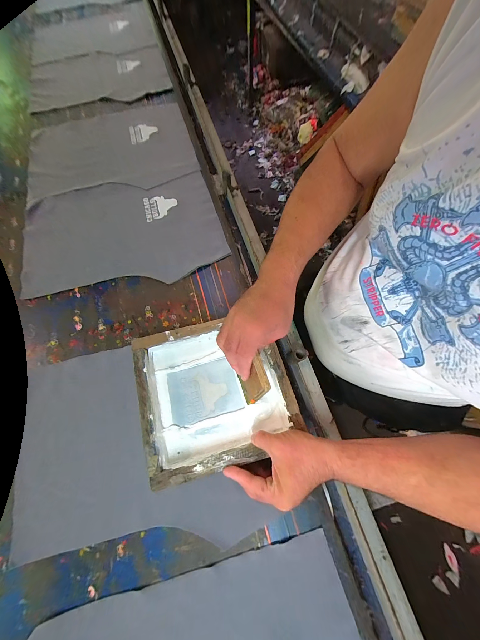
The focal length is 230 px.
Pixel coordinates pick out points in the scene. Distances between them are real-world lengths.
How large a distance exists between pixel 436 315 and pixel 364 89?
1.147 metres

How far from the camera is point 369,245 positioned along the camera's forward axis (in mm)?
316

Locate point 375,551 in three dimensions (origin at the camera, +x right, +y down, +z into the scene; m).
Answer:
(0.209, 0.358, 0.357)

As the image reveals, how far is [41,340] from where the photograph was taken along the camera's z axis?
48.5 cm

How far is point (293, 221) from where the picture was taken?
34.1cm

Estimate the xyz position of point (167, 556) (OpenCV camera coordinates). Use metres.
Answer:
(-0.112, 0.363, 0.355)

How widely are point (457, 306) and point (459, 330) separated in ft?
0.076

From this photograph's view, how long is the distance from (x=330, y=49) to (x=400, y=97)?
1254 mm

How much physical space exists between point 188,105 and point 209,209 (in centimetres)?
52.0

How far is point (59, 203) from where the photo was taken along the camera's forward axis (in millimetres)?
611

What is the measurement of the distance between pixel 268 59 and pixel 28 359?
2794 millimetres

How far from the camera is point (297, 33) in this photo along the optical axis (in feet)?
3.642

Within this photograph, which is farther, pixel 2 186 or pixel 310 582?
pixel 2 186

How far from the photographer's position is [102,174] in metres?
0.638

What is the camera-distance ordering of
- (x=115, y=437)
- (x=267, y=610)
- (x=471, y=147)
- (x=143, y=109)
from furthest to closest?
1. (x=143, y=109)
2. (x=115, y=437)
3. (x=267, y=610)
4. (x=471, y=147)

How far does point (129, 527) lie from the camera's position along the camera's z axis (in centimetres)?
36.6

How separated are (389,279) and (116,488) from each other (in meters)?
0.531

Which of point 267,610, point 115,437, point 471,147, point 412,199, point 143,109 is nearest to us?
point 471,147

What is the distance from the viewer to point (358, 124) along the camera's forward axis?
0.286m

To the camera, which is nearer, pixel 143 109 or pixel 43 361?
pixel 43 361

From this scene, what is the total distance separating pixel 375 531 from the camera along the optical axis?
14.48 inches

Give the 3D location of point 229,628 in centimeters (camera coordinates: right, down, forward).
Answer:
(-1.4, 43.0, 32.3)
